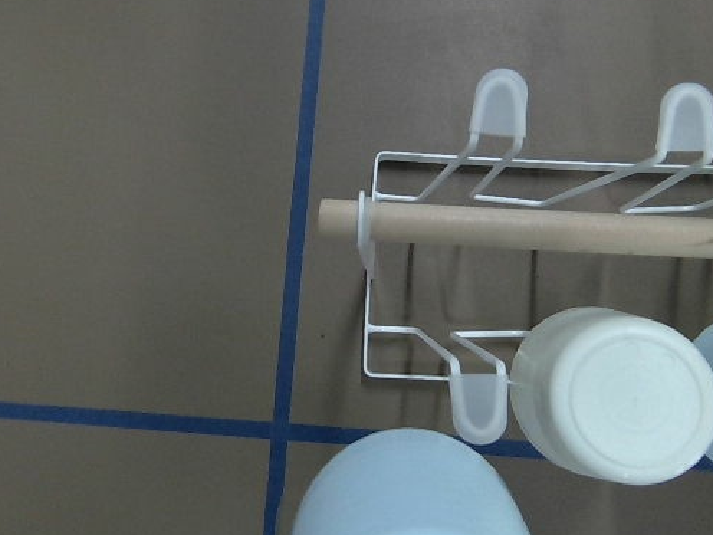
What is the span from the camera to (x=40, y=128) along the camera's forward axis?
0.42m

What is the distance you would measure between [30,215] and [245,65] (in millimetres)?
163

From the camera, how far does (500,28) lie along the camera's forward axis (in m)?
0.41

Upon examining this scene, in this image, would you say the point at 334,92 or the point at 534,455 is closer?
the point at 534,455

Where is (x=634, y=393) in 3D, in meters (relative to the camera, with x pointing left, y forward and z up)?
(-0.096, 0.231, -0.044)

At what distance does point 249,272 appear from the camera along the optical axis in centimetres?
40.3

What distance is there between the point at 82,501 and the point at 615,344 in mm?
320

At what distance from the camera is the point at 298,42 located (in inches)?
16.35

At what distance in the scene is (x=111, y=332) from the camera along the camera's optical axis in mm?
405

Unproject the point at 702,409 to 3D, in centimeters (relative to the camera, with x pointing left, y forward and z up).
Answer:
(-11.9, 22.8, -4.9)

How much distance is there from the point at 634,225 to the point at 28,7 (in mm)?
400

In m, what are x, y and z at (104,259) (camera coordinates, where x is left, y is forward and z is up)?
(0.155, 0.409, 0.005)

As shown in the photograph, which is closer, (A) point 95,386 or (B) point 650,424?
(B) point 650,424

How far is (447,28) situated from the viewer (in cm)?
41.0

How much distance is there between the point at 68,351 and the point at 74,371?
0.042 ft

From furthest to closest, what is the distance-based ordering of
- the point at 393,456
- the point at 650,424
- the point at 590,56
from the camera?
the point at 590,56 → the point at 650,424 → the point at 393,456

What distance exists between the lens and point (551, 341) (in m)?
0.26

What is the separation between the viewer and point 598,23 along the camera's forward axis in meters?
0.41

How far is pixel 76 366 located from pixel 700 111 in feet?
1.17

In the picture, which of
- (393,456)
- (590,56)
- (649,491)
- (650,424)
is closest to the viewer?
(393,456)

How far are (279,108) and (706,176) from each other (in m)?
0.26

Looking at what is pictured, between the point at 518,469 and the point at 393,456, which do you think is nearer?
the point at 393,456

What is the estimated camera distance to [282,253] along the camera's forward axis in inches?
15.86
